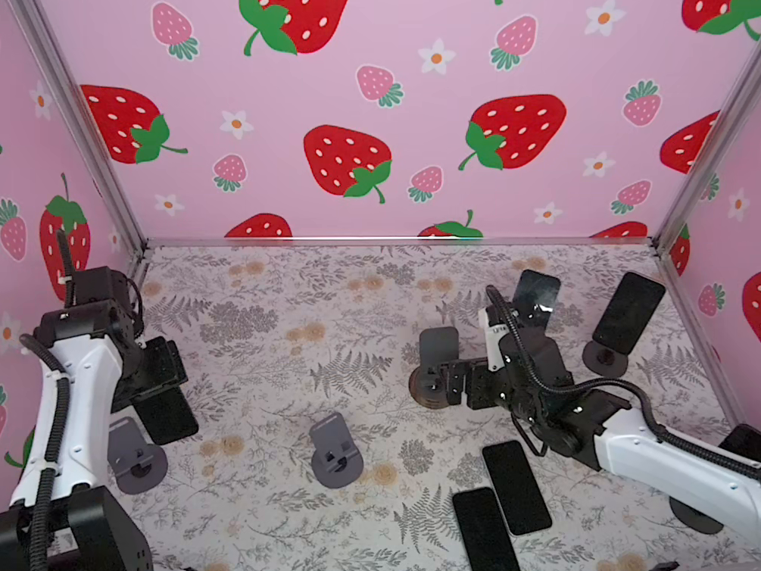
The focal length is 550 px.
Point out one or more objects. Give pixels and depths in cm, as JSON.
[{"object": "grey stand", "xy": [337, 463], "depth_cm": 85.9}]
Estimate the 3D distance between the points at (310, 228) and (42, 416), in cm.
82.7
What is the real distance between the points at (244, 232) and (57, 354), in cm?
75.1
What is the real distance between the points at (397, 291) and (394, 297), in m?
0.02
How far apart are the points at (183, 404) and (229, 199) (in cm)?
51.7
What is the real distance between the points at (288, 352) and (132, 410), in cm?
31.7
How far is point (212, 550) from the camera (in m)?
0.83
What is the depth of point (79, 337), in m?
0.55
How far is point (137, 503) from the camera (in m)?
0.88
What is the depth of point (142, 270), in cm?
120.7
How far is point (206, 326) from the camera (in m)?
1.09
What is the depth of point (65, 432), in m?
0.47
